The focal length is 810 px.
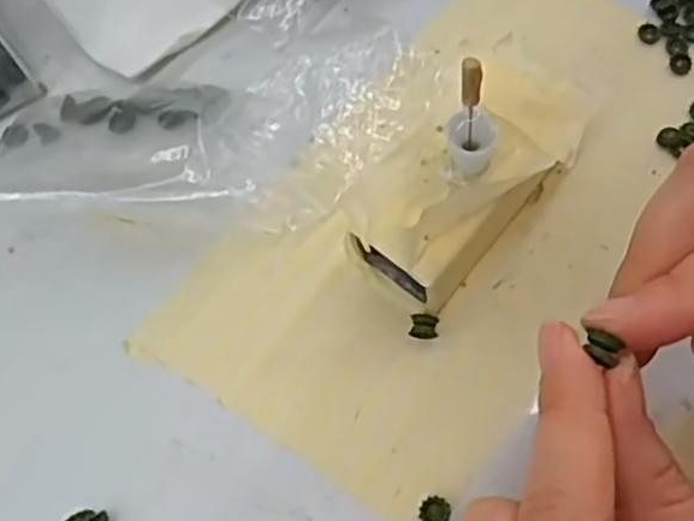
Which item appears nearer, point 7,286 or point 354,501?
point 354,501

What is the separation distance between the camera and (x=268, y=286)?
0.859ft

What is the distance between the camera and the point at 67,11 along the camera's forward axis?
294 millimetres

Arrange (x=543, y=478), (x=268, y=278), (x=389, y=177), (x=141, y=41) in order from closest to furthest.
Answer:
(x=543, y=478) < (x=389, y=177) < (x=268, y=278) < (x=141, y=41)

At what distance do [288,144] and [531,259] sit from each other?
9.0 cm

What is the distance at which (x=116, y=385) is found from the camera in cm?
25.9

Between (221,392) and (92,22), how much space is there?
13.9 cm

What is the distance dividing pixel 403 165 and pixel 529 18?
9.4 centimetres

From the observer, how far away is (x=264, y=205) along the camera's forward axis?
26.7cm

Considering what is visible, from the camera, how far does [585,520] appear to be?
0.148m

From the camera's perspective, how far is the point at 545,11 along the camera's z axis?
0.946 feet

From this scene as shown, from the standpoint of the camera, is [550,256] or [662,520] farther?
[550,256]

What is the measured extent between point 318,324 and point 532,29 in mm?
131

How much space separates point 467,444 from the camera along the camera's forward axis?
9.44 inches

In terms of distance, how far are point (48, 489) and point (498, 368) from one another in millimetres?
131

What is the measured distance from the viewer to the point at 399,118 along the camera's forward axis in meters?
0.272

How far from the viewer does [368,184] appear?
0.230 m

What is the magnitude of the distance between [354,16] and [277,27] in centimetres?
2.8

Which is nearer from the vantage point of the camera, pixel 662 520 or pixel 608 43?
pixel 662 520

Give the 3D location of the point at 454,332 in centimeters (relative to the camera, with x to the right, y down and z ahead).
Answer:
(3.3, 2.2, 25.1)

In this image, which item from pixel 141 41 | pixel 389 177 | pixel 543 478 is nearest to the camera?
pixel 543 478

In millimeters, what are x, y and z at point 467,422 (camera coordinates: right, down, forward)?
(36, 47, 242)

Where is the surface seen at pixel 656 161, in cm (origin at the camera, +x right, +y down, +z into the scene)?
(10.5, -3.3, 26.3)
